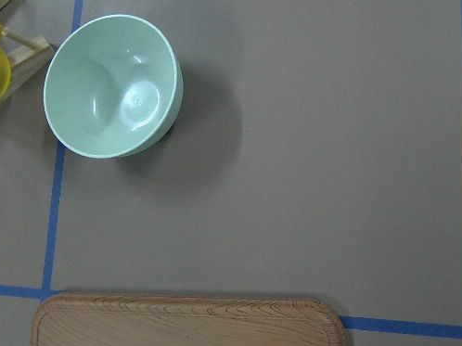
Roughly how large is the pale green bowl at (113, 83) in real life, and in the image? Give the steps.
Physical span ~ 13.2 cm
Edge pixels: (113, 15), (113, 156)
Apparent span = 156 - 15 = 141 px
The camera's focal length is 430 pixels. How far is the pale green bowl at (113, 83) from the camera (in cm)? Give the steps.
Distance = focal length * physical span / apparent span = 430 * 13.2 / 141 = 40.3 cm
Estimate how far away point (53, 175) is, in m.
0.452
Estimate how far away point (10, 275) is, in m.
0.445
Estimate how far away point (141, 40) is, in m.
0.416
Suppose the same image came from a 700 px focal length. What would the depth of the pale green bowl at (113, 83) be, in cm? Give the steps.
Distance = focal length * physical span / apparent span = 700 * 13.2 / 141 = 65.5 cm
